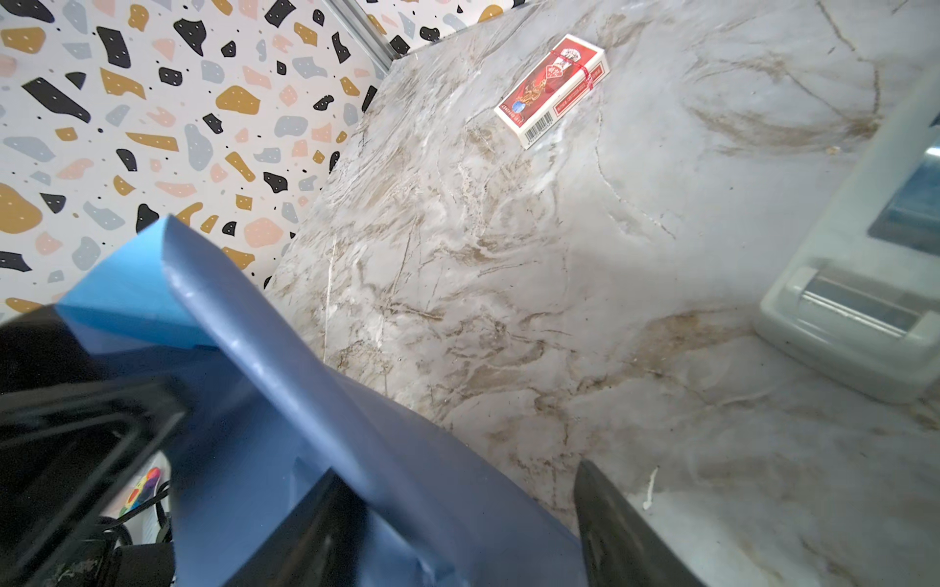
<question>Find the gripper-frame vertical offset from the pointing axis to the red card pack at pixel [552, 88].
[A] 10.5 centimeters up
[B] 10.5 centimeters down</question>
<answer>A</answer>
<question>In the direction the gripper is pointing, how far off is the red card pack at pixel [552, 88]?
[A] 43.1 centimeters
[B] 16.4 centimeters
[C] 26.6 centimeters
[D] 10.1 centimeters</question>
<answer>C</answer>
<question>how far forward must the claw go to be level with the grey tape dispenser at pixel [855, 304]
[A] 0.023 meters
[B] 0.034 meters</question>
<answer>B</answer>
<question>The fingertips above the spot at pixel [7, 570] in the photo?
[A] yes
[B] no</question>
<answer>A</answer>
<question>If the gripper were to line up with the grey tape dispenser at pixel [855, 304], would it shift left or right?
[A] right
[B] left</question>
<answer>A</answer>
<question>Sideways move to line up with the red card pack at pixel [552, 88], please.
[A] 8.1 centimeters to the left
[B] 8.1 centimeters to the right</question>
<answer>B</answer>
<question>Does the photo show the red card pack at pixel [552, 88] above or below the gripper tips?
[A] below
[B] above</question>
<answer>B</answer>
